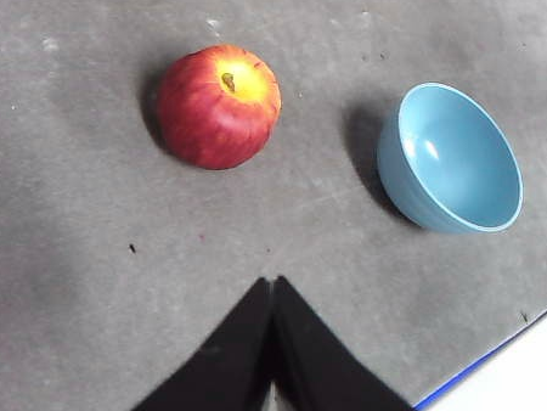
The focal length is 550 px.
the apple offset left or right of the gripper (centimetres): 3 left
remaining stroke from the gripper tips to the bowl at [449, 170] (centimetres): 33
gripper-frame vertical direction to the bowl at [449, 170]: down
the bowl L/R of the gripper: right
